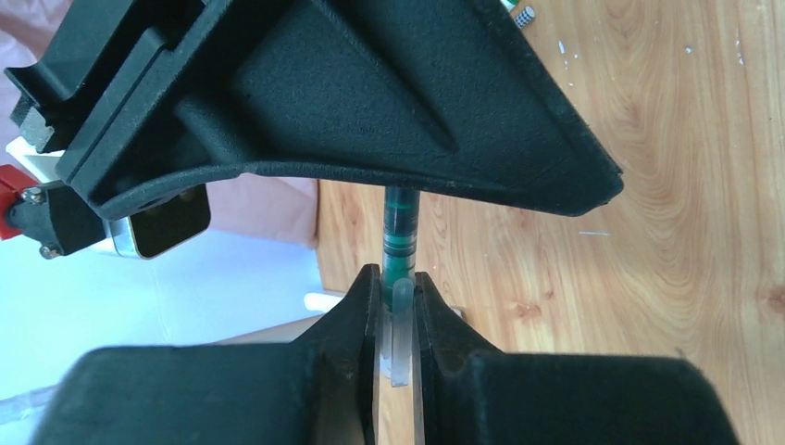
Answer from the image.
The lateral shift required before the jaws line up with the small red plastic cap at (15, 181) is 0.13 meters to the left.
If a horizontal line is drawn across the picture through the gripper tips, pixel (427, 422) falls below it.
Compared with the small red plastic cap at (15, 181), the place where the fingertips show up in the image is lower.
